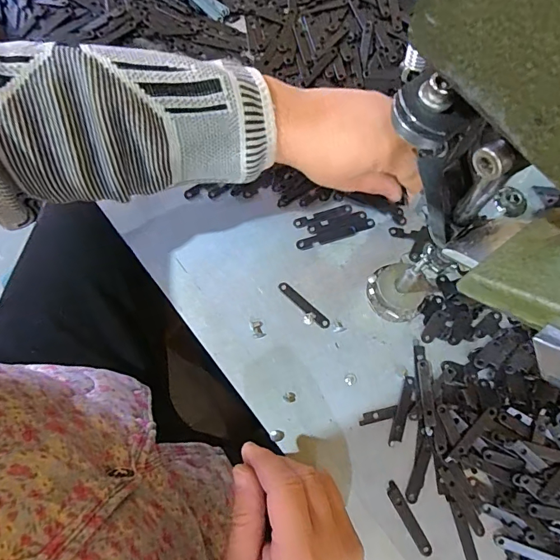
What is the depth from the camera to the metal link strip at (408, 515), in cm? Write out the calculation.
Edge pixels: (388, 482), (429, 556)
True size across the view ≈ 6.1 cm
Apparent size = √((429 - 388)² + (556 - 482)²) = 85 px
Focal length ≈ 430 px
Distance = focal length × true size / apparent size = 430 × 6.1 / 85 = 30.9 cm
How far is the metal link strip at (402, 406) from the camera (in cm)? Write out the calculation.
Edge pixels: (412, 377), (393, 444)
True size across the view ≈ 5.3 cm
Apparent size = √((412 - 393)² + (444 - 377)²) = 70 px
Distance = focal length × true size / apparent size = 430 × 5.3 / 70 = 32.6 cm
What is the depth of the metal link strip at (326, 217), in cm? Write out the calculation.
Edge pixels: (293, 225), (352, 208)
True size across the view ≈ 5.2 cm
Apparent size = √((352 - 293)² + (225 - 208)²) = 61 px
Distance = focal length × true size / apparent size = 430 × 5.2 / 61 = 36.7 cm
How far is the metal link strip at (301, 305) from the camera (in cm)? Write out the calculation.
Edge pixels: (279, 284), (328, 328)
True size across the view ≈ 5.4 cm
Apparent size = √((328 - 279)² + (328 - 284)²) = 66 px
Distance = focal length × true size / apparent size = 430 × 5.4 / 66 = 35.2 cm
